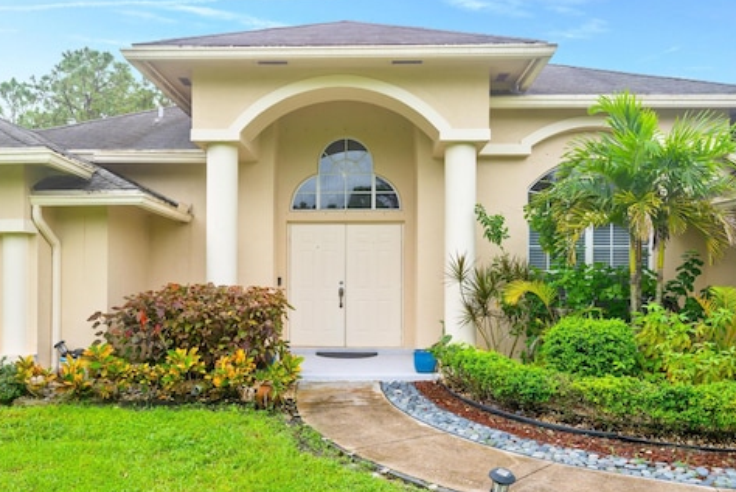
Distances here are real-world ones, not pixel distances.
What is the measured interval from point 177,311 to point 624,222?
6.05m

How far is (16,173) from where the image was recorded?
7.22m

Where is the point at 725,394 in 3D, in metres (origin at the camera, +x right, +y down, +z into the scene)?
(3.57, 1.50, 5.01)

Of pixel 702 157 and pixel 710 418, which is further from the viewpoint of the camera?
pixel 702 157

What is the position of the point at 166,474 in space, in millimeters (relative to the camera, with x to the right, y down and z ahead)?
(-1690, 1916, 3986)

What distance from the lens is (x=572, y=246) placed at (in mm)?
6679

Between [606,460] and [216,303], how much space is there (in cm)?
487

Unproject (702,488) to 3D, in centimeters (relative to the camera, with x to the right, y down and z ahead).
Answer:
(274, 199, 406)

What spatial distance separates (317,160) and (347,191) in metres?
0.84

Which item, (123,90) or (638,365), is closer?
(638,365)

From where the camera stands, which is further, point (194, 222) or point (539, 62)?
point (194, 222)

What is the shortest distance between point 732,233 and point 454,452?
453 centimetres

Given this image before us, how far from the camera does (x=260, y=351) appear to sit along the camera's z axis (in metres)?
6.58

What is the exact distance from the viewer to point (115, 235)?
7923 mm

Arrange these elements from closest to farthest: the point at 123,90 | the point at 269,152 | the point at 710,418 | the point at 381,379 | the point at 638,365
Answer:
the point at 710,418, the point at 638,365, the point at 381,379, the point at 269,152, the point at 123,90

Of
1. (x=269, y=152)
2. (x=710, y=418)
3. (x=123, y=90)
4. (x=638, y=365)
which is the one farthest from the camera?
(x=123, y=90)

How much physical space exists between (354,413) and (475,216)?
12.4 feet

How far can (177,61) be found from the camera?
24.9 feet

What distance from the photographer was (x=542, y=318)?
7.77 metres

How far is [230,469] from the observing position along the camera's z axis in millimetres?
4111

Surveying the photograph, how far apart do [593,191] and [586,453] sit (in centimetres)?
344

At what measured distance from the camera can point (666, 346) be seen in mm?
5871

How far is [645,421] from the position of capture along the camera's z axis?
521 centimetres
